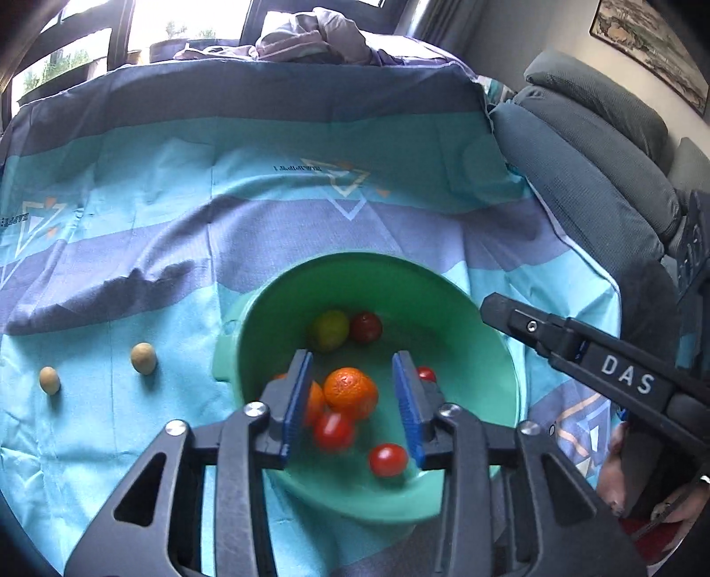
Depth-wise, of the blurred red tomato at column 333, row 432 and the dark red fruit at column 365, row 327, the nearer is the blurred red tomato.
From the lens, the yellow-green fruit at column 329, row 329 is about 9 inches away.
